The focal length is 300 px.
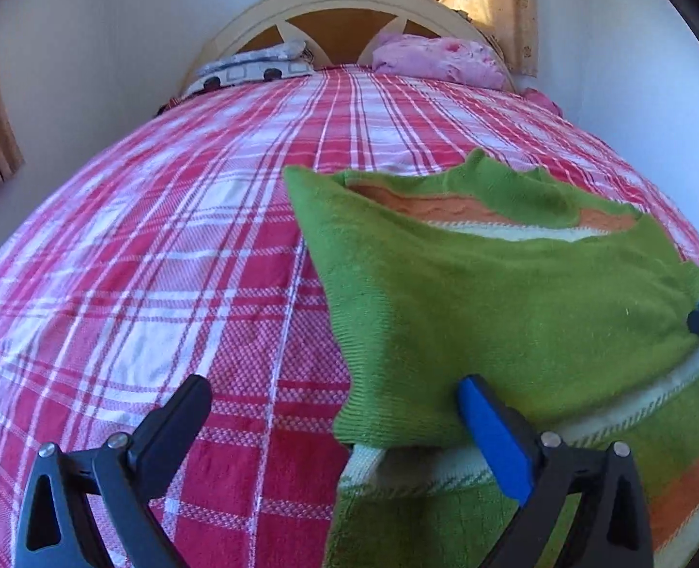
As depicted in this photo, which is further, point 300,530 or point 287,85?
point 287,85

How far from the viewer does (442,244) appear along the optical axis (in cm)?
15.8

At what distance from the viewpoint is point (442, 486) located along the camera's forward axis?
8.6cm

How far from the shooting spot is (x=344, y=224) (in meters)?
0.140

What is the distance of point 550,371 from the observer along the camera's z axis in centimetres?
9.9

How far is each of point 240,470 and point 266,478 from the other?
0.037 feet

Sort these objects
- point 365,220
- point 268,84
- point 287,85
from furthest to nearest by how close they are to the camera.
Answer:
point 268,84
point 287,85
point 365,220

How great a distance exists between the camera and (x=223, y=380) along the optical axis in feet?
0.402

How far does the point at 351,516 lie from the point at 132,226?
283 mm

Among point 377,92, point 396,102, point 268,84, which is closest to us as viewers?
point 396,102

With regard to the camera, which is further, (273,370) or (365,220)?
(365,220)

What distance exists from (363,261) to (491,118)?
0.559 meters

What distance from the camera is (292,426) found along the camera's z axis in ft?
0.361

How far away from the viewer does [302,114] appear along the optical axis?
0.452 m

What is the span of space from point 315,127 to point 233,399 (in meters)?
0.385

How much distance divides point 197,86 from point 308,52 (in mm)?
577

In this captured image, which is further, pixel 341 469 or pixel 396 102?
pixel 396 102

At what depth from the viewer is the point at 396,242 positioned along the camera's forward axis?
0.139 meters

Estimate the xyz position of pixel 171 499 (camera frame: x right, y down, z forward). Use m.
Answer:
(-0.071, 0.088, 0.080)

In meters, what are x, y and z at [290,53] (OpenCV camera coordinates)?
(-0.237, -1.007, 0.978)

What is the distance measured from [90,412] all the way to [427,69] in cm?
130.5

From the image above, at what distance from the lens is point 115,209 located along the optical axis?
252 mm

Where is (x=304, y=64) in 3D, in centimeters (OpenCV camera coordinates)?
(-17.9, -97.4, 103.2)
